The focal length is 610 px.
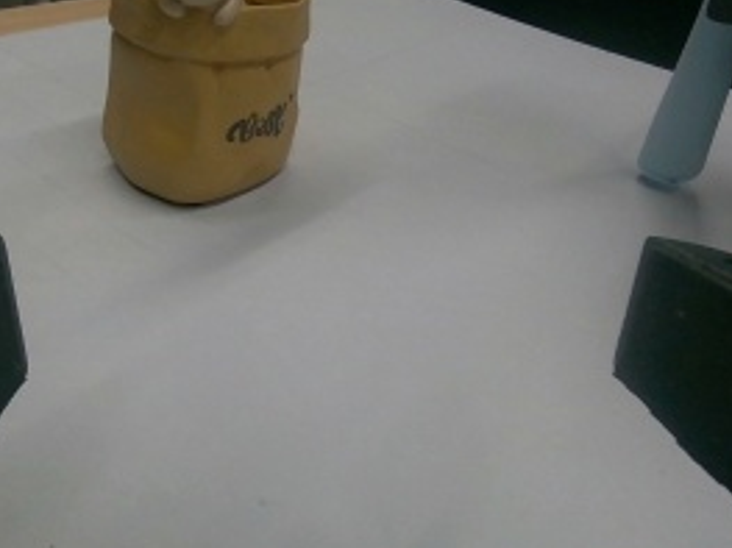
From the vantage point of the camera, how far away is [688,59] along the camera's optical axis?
292mm

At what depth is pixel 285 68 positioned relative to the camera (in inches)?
9.44

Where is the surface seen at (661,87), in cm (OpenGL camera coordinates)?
(22.4, 14.3, -50.0)

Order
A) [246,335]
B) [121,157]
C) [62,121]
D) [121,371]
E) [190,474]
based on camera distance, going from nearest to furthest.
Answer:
[190,474] → [121,371] → [246,335] → [121,157] → [62,121]

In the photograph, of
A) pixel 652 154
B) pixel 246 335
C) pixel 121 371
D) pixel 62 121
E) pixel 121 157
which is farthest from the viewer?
pixel 652 154

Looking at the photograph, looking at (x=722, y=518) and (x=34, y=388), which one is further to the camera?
(x=722, y=518)

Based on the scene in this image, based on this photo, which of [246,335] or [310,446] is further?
[246,335]

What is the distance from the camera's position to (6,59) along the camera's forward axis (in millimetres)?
319

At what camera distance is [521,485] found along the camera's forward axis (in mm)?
174

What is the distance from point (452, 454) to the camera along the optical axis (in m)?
0.176

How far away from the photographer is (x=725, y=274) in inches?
3.20

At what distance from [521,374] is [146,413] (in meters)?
0.122

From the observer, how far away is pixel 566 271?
26.5cm

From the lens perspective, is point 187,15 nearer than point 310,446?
No

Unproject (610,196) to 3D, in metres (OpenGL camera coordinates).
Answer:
(0.124, 0.040, -0.330)

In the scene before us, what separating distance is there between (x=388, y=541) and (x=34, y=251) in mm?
154

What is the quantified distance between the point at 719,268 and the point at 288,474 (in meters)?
0.113

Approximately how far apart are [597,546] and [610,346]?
3.41 inches

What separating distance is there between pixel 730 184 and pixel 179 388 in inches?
13.22

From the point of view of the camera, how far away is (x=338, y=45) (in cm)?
43.5

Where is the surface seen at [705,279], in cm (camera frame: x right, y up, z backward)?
(4.2, -0.1, -8.2)

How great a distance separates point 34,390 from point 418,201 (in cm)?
18.4

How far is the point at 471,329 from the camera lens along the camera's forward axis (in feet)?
0.729
